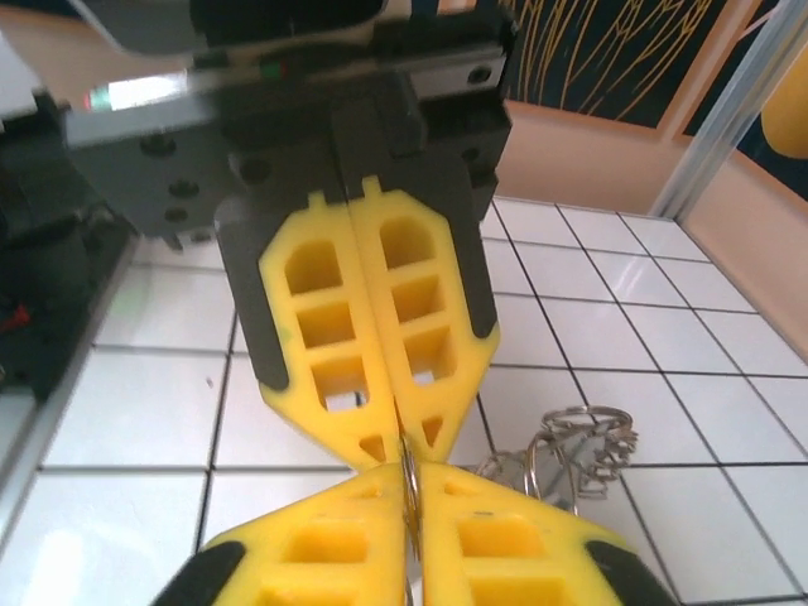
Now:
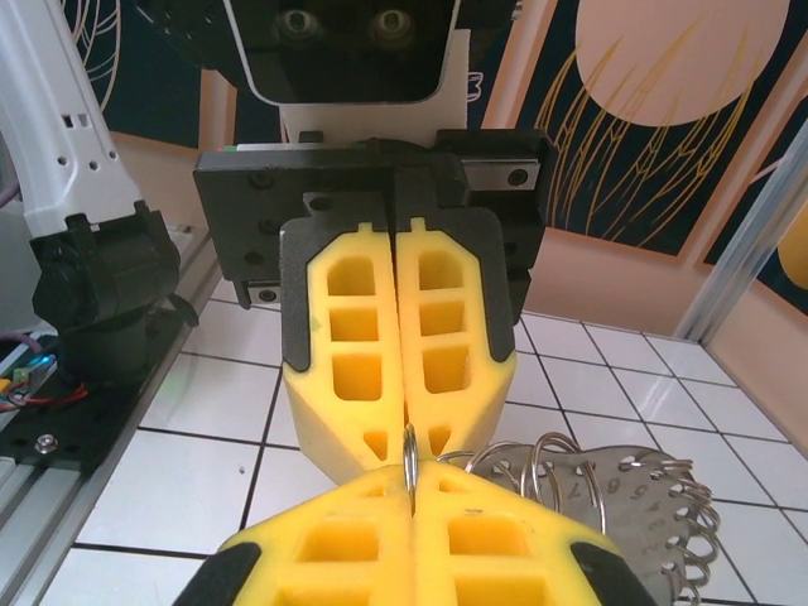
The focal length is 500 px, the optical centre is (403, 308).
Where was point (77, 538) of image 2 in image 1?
[42, 462]
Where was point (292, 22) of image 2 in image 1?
moved
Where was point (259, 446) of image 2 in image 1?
[225, 355]
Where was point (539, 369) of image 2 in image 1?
[514, 258]
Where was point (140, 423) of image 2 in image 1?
[95, 342]
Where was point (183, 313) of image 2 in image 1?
[126, 225]
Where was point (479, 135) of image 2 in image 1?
moved
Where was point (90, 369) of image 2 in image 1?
[27, 289]
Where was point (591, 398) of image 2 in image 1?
[566, 282]
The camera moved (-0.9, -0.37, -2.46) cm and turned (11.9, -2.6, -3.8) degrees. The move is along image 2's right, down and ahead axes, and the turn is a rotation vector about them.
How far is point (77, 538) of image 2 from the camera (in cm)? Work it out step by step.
Same point in image 1: (42, 462)
Lens distortion: small
Corrected for the turn = (42, 462) rotated by (-11.9, 2.6, 3.8) degrees = (34, 552)
Disparity in x = 34 - 77 = -43 px
Pixels from centre = 34 - 403 = -369 px
Depth = (focal length * move right - pixels from centre * move ahead) / disparity = (500 * (-0.9) - (-369) * (-2.46)) / (-43) = (-450 - 907.74) / (-43) = -1357.74 / (-43) = 31.6 cm
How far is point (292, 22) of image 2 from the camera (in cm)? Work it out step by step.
Same point in image 1: it moved, so can't triangulate
Depth by eye ≈ 9.6 cm
